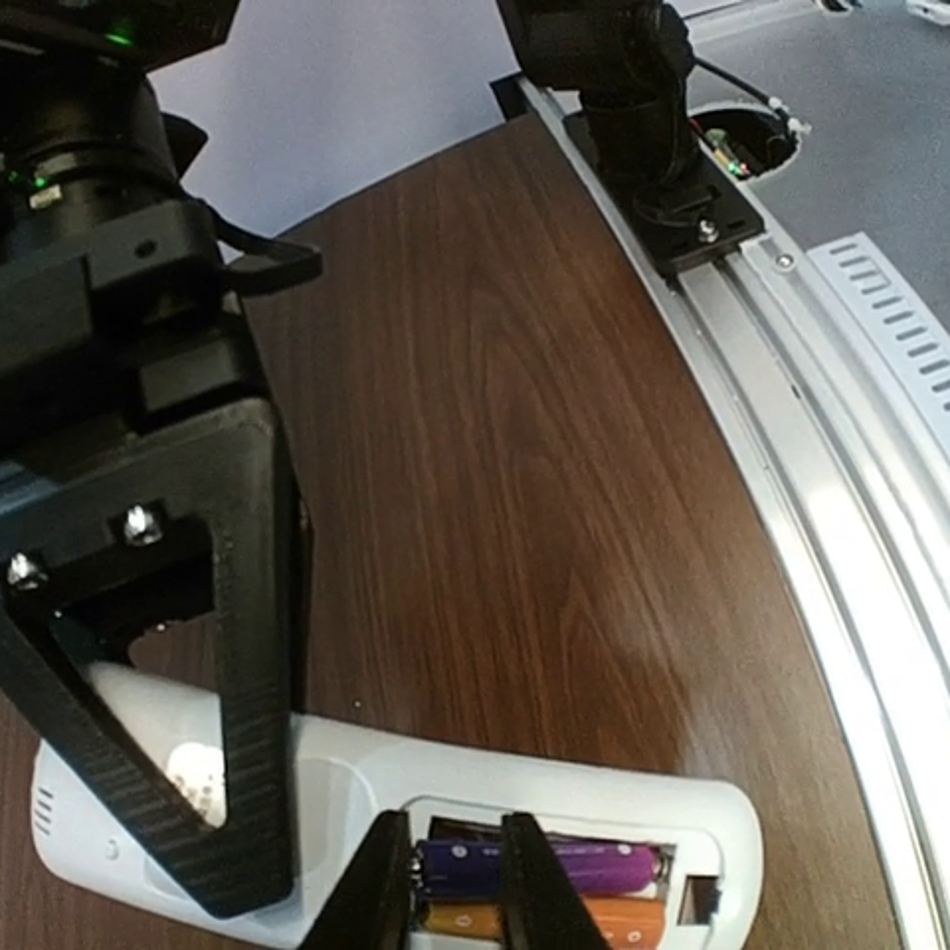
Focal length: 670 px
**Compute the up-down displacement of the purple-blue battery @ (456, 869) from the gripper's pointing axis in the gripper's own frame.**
down: 9 millimetres

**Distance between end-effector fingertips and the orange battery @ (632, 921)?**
39 millimetres

